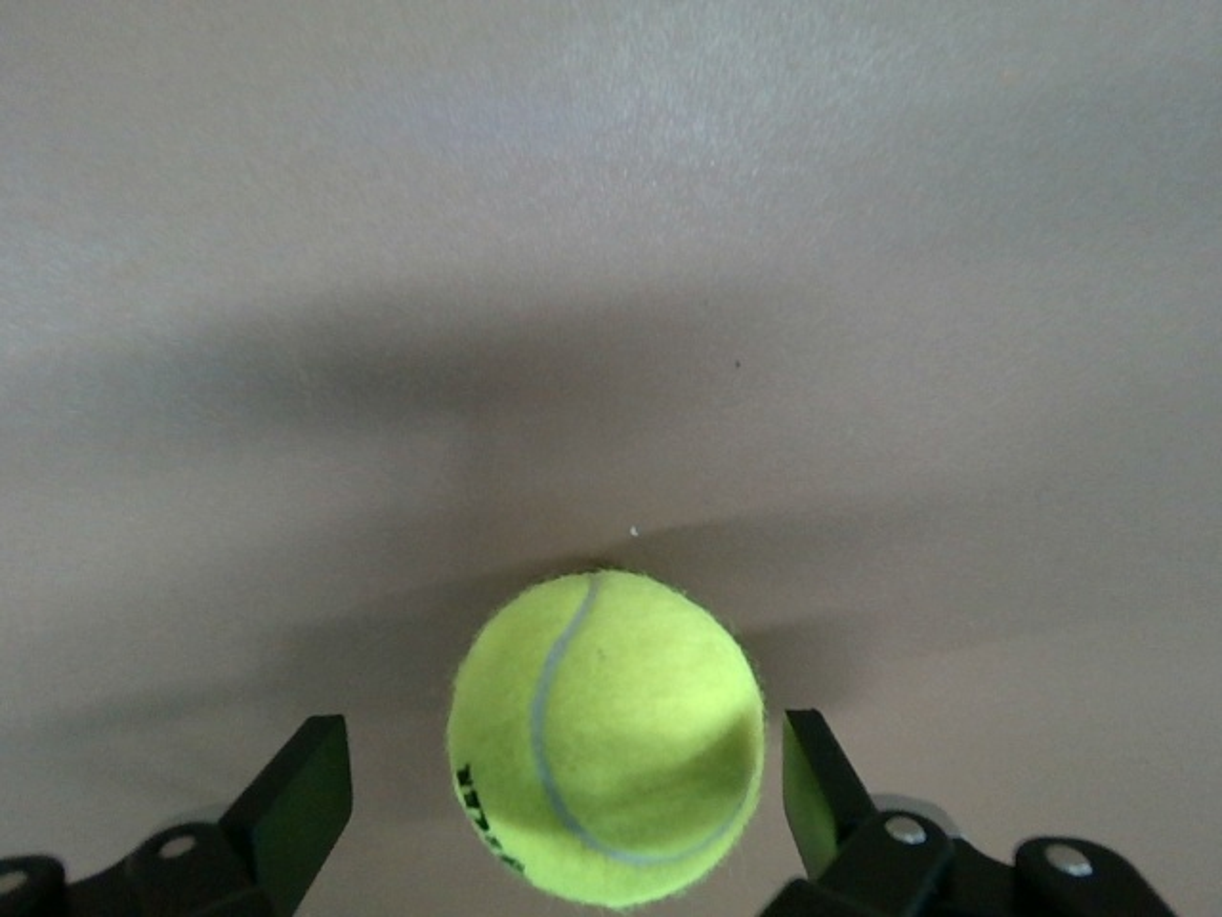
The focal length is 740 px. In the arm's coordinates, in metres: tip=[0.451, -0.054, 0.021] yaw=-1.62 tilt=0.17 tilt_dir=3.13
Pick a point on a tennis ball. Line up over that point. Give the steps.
Tennis ball: at (608, 736)
Going straight down, the gripper lands at: (566, 730)
Error right in the image ≈ 0.009 m
Error up in the image ≈ 0.017 m
Image right, in the arm's axes = (cos(yaw), sin(yaw)) = (cos(-1.62), sin(-1.62)) = (-0.049, -0.999)
Image up, in the arm's axes = (-sin(yaw), cos(yaw)) = (0.999, -0.049)
Move = error right × image right + error up × image up = 0.009 × (-0.049, -0.999) + 0.017 × (0.999, -0.049) = (0.017, -0.010) m
Goal = tip + move = (0.451, -0.054) + (0.017, -0.010) = (0.468, -0.064) m
Length of the move = √(0.017² + (-0.010)²) = 0.01972 m
Lined up to begin with (within 0.02 m)? 0.01972 < 0.02, so yes
